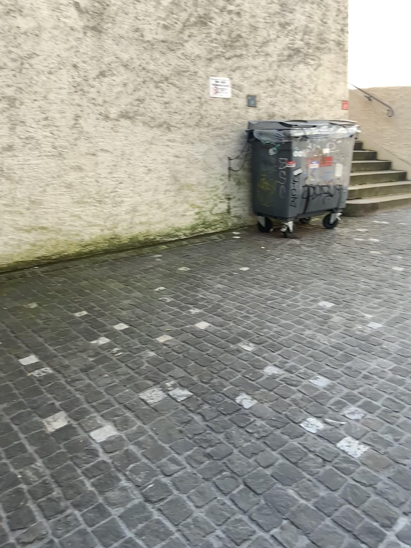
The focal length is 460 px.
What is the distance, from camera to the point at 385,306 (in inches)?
135

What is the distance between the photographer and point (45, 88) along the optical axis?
4.13 meters

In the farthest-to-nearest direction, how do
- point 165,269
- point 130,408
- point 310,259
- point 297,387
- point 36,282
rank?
point 310,259 → point 165,269 → point 36,282 → point 297,387 → point 130,408

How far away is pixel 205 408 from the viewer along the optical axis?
2.22 m

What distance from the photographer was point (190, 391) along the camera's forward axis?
2359mm

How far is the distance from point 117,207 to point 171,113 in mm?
1196

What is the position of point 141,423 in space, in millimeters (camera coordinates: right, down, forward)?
(-301, 701, 2115)

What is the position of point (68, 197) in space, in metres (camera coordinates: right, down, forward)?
(-1.34, -0.73, 4.45)

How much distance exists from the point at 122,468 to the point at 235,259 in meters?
3.01

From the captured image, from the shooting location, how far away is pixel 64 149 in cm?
434

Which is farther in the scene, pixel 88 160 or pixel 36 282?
pixel 88 160

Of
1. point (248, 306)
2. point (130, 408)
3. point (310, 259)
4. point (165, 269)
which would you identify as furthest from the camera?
point (310, 259)

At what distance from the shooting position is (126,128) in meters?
4.67

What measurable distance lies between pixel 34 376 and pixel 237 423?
3.85 ft

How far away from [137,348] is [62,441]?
877 mm

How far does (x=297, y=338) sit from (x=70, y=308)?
66.5 inches

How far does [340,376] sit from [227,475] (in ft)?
3.15

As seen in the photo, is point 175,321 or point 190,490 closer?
point 190,490

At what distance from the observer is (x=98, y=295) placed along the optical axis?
12.0ft

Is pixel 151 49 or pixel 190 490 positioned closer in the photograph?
pixel 190 490

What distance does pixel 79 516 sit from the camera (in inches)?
63.8

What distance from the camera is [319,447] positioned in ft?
6.40

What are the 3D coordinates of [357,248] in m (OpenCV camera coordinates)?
(1.65, -0.26, 4.99)
